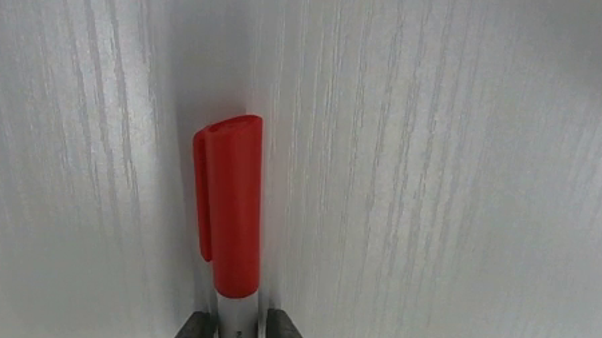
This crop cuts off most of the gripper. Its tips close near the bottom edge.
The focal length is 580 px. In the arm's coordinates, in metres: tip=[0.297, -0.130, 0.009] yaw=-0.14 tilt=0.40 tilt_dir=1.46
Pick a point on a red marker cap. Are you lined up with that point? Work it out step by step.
Red marker cap: at (226, 142)
Spot straight below the gripper: (238, 322)
Offset right in the picture: about -0.001 m
Offset up in the picture: about 0.050 m
Picture right, in the arm's axes = (cos(yaw), sin(yaw)) = (cos(-0.14), sin(-0.14)) = (0.990, -0.140)
Picture up, in the arm's axes = (-sin(yaw), cos(yaw)) = (0.140, 0.990)
Move = offset right * picture right + offset up * picture up = -0.001 * (0.990, -0.140) + 0.050 * (0.140, 0.990) = (0.006, 0.050) m
Goal = tip + move = (0.297, -0.130) + (0.006, 0.050) = (0.303, -0.080) m
Distance to move = sqrt(0.006^2 + 0.050^2) = 0.050 m
Lined up (within 0.02 m)? 0.050 >= 0.02, so no
